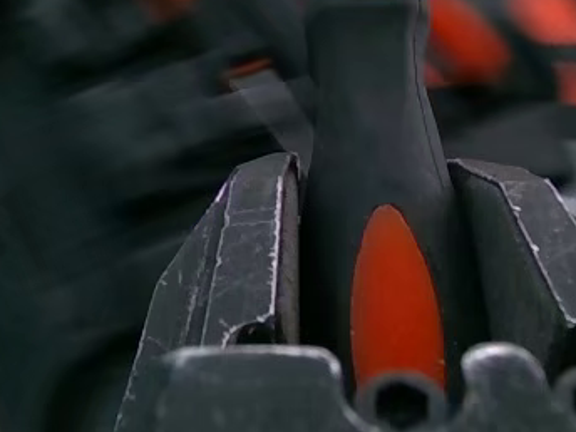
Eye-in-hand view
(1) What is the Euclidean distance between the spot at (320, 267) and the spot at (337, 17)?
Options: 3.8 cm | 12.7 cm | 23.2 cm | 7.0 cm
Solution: 3.8 cm
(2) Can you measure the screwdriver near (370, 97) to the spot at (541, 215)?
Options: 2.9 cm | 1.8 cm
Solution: 2.9 cm
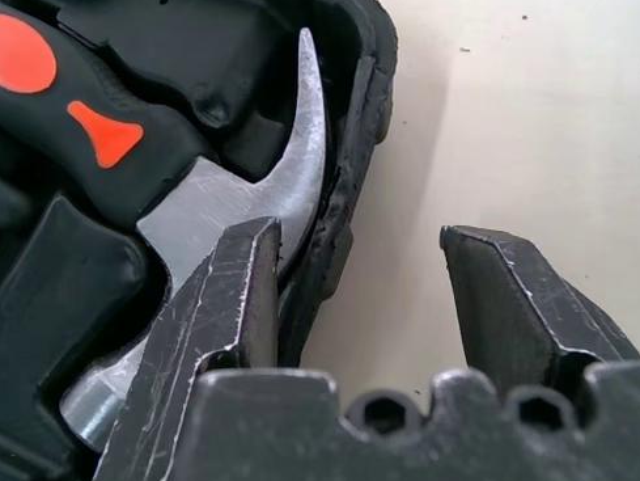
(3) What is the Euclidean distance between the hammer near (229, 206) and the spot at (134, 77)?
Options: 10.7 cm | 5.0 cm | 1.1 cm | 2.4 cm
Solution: 5.0 cm
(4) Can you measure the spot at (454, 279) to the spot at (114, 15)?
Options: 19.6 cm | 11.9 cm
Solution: 11.9 cm
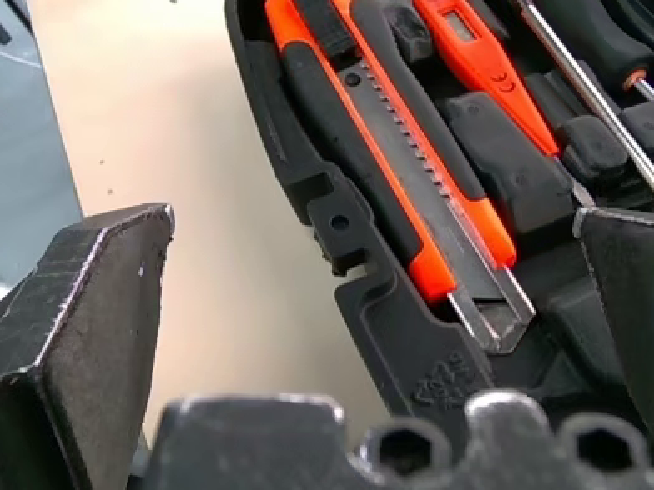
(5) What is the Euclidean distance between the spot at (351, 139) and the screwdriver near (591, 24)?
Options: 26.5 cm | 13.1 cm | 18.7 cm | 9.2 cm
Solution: 9.2 cm
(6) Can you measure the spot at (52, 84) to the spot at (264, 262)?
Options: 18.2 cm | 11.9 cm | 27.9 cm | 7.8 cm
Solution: 11.9 cm
